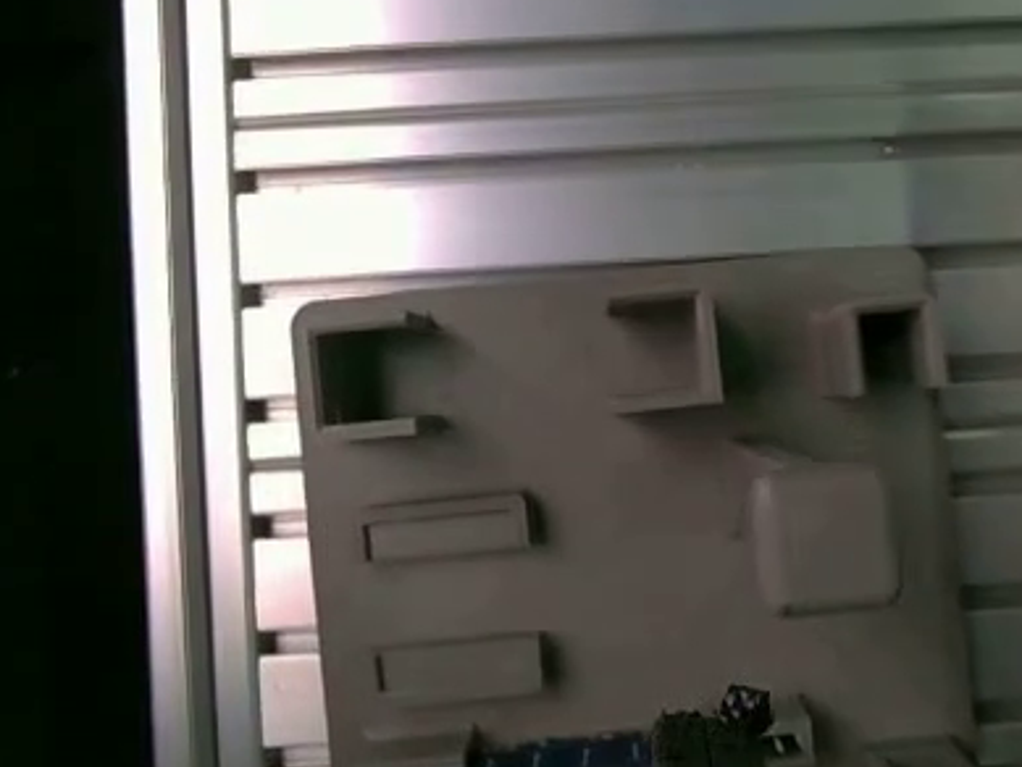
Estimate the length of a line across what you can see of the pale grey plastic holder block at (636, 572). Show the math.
Real size ≈ 21.6 cm
Endpoints: (317, 599), (950, 546)
Size in pixels = √((950 - 317)² + (599 - 546)²) = 635 px
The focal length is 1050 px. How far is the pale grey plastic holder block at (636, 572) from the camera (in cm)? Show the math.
Distance = focal length · real size / size in pixels = 1050 · 21.6 / 635 = 35.7 cm
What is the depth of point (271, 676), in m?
0.35
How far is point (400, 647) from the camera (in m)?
0.34
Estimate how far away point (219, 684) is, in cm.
35.6
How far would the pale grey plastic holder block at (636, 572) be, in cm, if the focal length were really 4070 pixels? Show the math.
Distance = focal length · real size / size in pixels = 4070 · 21.6 / 635 = 138.4 cm
